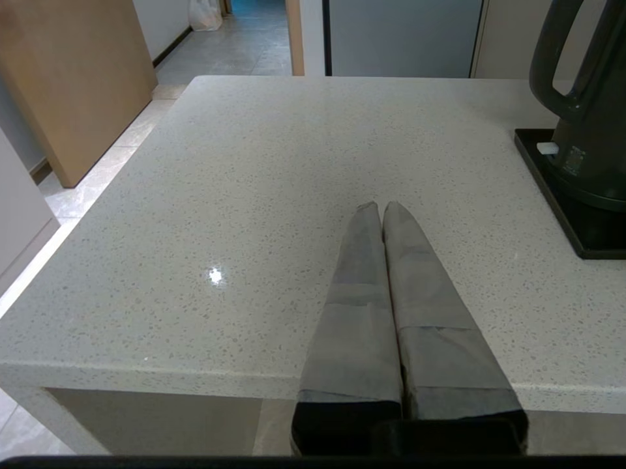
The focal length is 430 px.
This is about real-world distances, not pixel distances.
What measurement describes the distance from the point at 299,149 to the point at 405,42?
1287 mm

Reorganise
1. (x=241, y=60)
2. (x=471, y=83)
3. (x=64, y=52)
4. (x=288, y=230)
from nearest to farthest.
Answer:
(x=288, y=230) → (x=471, y=83) → (x=64, y=52) → (x=241, y=60)

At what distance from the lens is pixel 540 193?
46.9cm

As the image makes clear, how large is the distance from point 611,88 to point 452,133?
0.21 metres

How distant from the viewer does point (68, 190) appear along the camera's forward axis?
177.1 centimetres

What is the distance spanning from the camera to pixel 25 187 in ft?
4.81

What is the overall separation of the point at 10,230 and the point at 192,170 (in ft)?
3.93

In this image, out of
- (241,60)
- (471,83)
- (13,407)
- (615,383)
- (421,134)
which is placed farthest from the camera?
(241,60)

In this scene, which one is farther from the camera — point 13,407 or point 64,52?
point 64,52

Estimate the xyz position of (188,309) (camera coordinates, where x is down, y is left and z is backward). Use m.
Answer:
(0.067, 0.110, -0.384)

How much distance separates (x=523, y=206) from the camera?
0.46m

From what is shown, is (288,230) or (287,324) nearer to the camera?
(287,324)

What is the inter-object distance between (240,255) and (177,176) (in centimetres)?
17.0

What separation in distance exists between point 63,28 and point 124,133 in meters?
0.53

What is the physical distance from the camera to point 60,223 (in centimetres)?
163.1

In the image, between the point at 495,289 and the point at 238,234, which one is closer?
the point at 495,289

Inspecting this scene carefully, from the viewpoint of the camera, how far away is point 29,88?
5.053ft

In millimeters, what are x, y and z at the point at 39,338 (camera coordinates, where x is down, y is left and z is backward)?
(88, 231, -371)

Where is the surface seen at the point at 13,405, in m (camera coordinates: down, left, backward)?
(0.434, 0.757, -1.113)

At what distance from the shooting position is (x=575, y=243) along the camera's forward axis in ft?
1.31

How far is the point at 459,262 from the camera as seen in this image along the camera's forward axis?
40.1 centimetres

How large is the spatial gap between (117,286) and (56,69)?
163.2 cm

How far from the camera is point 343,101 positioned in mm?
654
